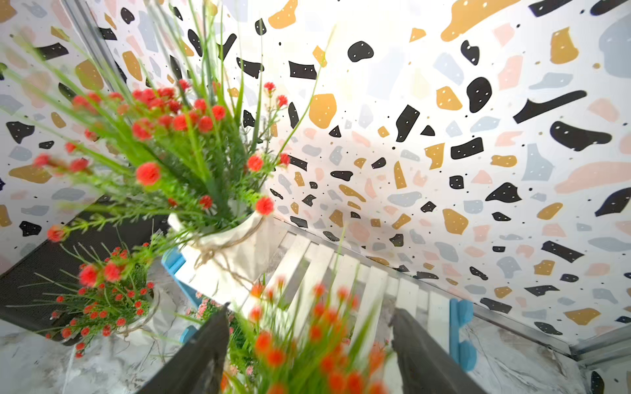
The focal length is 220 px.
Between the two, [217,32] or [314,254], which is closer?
[314,254]

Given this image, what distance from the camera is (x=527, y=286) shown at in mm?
438

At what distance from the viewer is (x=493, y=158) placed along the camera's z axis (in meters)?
0.340

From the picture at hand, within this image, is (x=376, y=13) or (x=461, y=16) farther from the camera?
(x=376, y=13)

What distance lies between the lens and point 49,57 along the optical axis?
47.5cm

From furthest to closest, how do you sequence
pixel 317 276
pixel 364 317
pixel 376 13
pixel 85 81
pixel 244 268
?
pixel 85 81 → pixel 376 13 → pixel 317 276 → pixel 364 317 → pixel 244 268

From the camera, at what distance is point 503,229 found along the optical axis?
396mm

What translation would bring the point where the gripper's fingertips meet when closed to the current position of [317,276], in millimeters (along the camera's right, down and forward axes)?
(7, 32, 144)

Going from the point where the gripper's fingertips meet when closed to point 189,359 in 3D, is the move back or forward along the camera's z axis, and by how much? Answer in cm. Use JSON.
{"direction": "back", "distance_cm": 2.8}

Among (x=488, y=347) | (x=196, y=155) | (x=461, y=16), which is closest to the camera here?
(x=196, y=155)

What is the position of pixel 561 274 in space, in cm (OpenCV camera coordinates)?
(45.1, 13.4, 39.6)

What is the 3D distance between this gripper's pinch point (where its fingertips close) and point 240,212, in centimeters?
9.8

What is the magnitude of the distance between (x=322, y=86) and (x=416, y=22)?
157 millimetres

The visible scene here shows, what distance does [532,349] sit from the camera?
444 millimetres

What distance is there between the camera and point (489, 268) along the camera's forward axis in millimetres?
453

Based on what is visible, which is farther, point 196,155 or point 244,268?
point 244,268

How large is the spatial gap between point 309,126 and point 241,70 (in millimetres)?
164

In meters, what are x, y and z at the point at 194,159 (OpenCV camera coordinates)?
(-0.066, -0.019, 0.125)

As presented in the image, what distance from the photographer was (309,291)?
0.227m

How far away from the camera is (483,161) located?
34.8 cm

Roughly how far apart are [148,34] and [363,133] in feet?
1.605

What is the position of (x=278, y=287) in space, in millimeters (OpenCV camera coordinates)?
(-33, 86, 222)

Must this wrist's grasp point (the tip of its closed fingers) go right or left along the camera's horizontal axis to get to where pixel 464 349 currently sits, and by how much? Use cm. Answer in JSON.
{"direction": "right", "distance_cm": 13.6}

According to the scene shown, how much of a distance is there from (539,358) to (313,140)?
23.81 inches

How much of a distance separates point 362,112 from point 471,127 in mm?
163

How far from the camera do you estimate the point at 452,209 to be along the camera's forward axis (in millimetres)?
417

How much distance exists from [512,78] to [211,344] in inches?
15.69
